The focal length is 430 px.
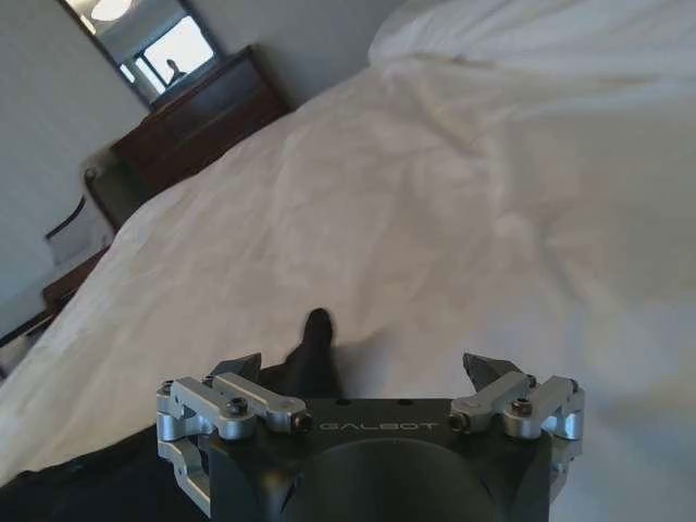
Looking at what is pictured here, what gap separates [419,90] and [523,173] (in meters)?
0.42

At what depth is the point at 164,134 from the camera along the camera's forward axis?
2824 mm

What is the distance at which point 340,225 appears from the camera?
1.659 ft

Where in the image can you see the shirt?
(315, 340)

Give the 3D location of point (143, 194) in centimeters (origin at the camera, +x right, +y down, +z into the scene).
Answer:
(-150.0, -52.9, 319.2)

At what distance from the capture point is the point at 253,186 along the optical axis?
0.85 m

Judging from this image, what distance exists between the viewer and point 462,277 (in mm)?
321

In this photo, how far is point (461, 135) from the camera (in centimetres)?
51.2

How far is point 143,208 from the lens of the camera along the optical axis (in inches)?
57.29

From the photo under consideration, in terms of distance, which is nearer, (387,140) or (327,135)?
(387,140)

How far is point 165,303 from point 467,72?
59.4 cm

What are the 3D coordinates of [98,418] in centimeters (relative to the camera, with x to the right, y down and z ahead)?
(-27.0, 17.1, 46.8)

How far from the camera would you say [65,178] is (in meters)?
3.34

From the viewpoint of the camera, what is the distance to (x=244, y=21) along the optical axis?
9.716 feet

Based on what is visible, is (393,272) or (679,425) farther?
(393,272)

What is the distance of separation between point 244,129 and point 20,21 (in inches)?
64.79

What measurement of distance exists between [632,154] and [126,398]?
1.750ft

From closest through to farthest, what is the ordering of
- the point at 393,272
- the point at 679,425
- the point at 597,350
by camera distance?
the point at 679,425
the point at 597,350
the point at 393,272
